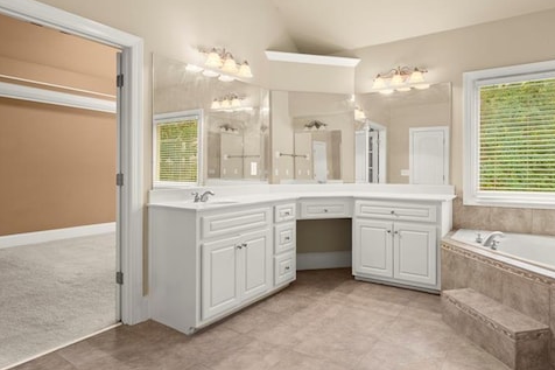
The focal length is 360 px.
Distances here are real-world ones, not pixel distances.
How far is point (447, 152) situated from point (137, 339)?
3.21 metres

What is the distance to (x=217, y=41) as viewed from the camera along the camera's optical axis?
3.40m

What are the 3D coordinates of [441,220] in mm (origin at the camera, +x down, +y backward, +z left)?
(307, -3102, -1447)

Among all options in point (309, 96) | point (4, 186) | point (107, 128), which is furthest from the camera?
point (107, 128)

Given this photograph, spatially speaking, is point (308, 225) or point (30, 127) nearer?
point (308, 225)

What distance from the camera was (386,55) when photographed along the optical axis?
3944 millimetres

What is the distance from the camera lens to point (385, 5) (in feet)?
11.8

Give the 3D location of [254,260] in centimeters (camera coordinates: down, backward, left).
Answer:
(61, -293, 18)

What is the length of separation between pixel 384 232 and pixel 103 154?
5179mm

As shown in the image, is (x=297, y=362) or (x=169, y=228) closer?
(x=297, y=362)

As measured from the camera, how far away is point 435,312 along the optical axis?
276 cm

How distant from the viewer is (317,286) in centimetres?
348

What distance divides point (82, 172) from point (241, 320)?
475cm

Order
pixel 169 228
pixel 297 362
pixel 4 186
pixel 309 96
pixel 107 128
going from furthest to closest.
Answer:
pixel 107 128, pixel 4 186, pixel 309 96, pixel 169 228, pixel 297 362

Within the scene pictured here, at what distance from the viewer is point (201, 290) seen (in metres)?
2.48

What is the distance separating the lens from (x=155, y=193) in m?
2.82

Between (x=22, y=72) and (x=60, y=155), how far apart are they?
1.31m

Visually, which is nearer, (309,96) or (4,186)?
(309,96)

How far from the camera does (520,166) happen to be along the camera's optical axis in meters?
3.32

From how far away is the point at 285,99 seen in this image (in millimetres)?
4022

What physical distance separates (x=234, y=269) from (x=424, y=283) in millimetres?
1702

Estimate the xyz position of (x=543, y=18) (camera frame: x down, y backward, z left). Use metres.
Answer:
(-1.51, -3.11, -2.41)

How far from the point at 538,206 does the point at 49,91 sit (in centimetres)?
646
